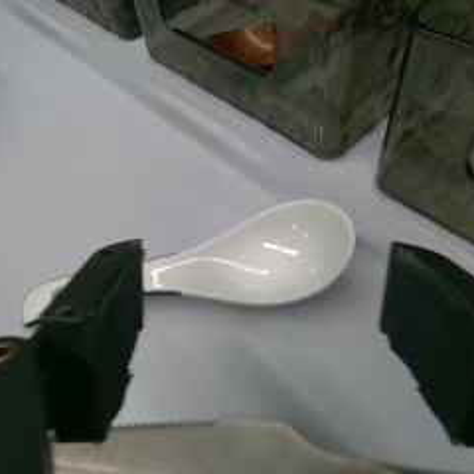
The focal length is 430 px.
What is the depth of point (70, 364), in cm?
6.6
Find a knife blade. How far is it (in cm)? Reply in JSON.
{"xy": [198, 445], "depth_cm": 14.0}
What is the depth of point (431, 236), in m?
0.176
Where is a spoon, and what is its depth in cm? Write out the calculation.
Location: (267, 253)
Endpoints: (187, 295), (353, 225)
Size in pixels = sqrt((353 - 187)^2 + (295 - 225)^2) = 180 px
True size ≈ 6.6 cm
Depth = focal length * true size / size in pixels = 430 * 6.6 / 180 = 15.8 cm
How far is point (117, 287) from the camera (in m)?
0.079
